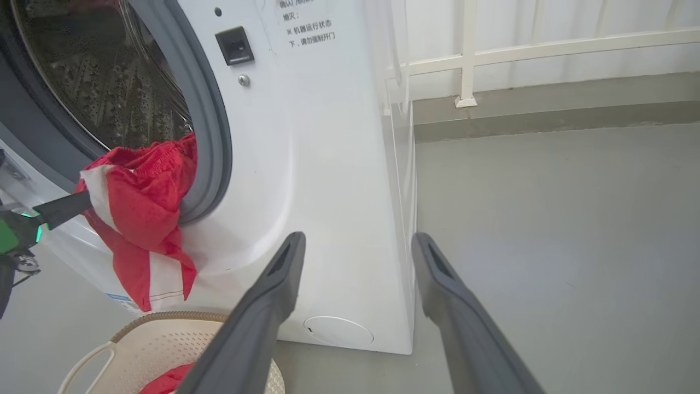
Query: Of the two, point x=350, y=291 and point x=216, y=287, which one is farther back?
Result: Point x=216, y=287 sits farther back.
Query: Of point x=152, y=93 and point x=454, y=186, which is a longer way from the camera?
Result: The farther one is point x=454, y=186.
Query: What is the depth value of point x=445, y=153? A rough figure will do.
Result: It's 817 millimetres away.
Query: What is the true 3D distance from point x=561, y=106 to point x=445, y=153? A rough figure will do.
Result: The distance is about 348 millimetres.
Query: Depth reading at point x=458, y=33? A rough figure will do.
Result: Point x=458, y=33 sits about 755 millimetres away.
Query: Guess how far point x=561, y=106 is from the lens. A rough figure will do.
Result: I'd estimate 750 millimetres.
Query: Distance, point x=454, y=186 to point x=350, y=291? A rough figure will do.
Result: It's about 495 millimetres.
